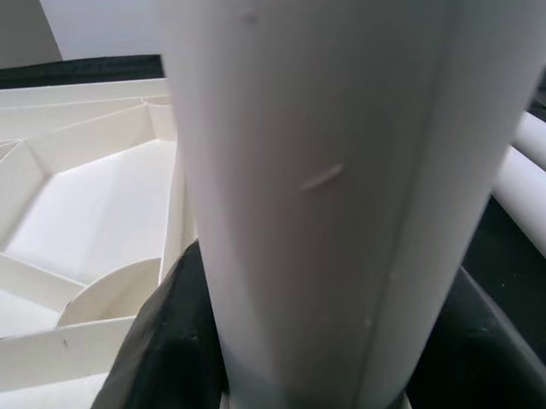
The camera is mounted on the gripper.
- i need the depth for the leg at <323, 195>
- About 4.9 cm
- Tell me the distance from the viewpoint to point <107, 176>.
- About 24.3 cm
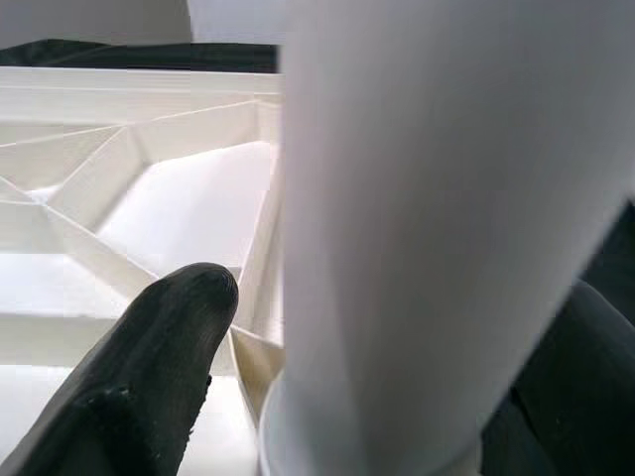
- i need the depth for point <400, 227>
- About 4.5 cm
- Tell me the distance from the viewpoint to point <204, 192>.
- About 24.2 cm
